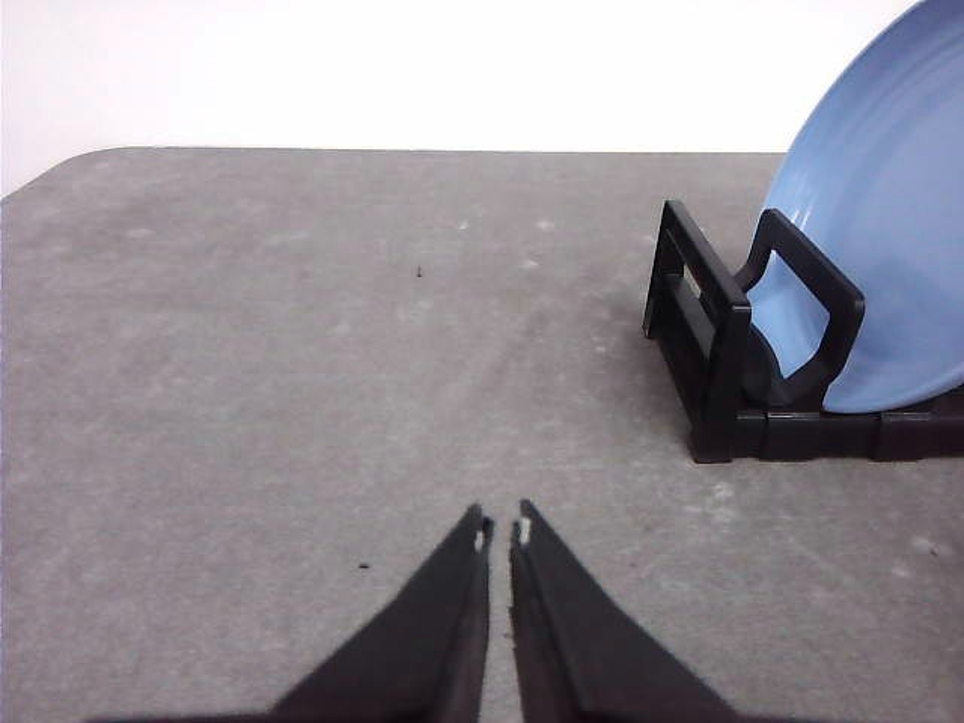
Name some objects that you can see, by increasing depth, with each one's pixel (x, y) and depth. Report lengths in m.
black dish rack: [735, 399], 0.294 m
light blue plate: [874, 176], 0.367 m

